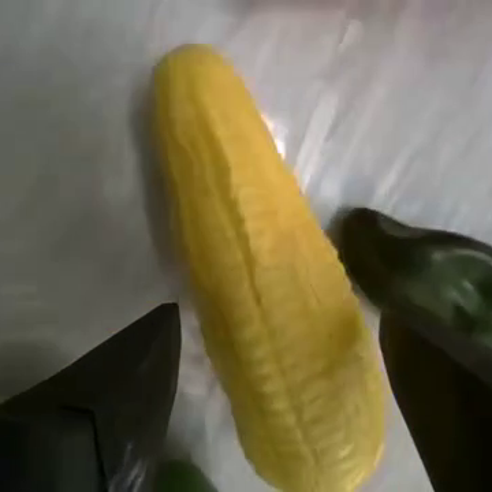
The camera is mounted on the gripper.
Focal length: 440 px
Q: In the wrist camera image, what side-to-side and up-down translation aligns the tool tip with the yellow corn cob near (x=248, y=275)? Tell me briefly.
A: Move the gripper 0.8 cm left and 1.5 cm up.
Q: To grab the dark green long vegetable near (x=480, y=293), do I steer left or right? Tell me briefly.
A: Right, that's it.
Q: Forward gap along the gripper's axis between gripper tips and the dark green long vegetable near (x=480, y=293)? Tell me briefly.
A: Still 1.5 cm.
